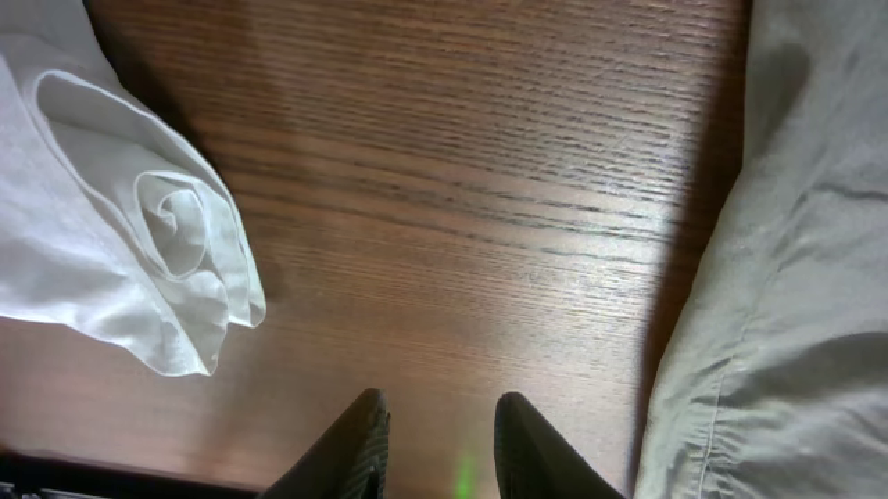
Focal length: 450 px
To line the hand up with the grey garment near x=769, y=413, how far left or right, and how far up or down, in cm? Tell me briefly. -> Go 13.9cm to the right and 7.1cm down.
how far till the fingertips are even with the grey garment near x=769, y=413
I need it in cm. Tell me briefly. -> About 7.2cm, forward only.
